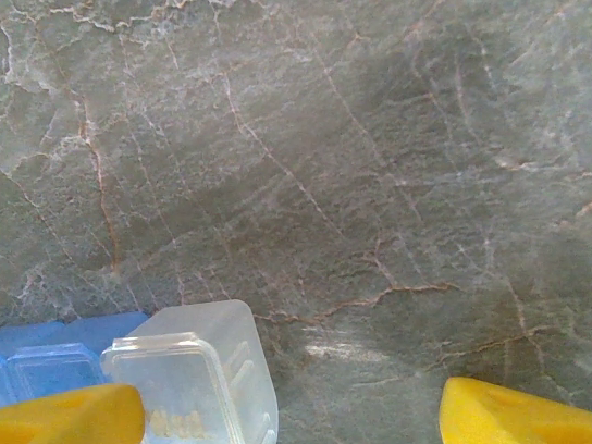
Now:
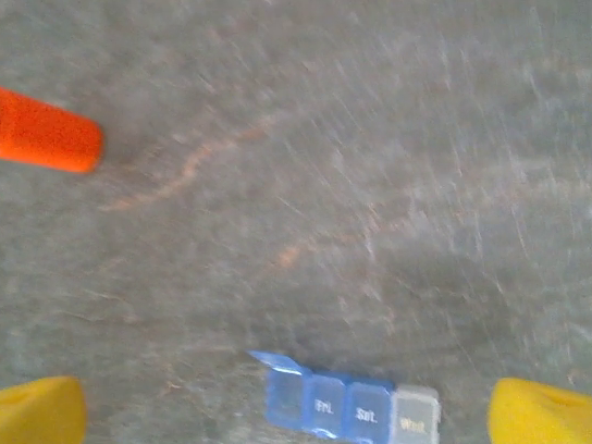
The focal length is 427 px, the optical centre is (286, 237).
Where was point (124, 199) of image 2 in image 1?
out of view
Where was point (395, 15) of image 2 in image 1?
out of view
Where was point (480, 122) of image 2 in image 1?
out of view
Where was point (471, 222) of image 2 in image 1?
out of view
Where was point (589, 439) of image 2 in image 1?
on the gripper
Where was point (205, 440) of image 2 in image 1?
out of view
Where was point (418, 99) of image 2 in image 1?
out of view
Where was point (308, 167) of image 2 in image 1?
out of view
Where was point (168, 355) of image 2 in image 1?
out of view
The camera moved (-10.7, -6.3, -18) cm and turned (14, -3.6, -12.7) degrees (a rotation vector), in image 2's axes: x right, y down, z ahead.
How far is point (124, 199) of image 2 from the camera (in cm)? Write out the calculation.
Same point in image 1: out of view, so can't triangulate
Estimated depth: about 37.6 cm
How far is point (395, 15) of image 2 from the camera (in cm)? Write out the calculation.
Same point in image 1: out of view, so can't triangulate
Estimated depth: about 29.0 cm
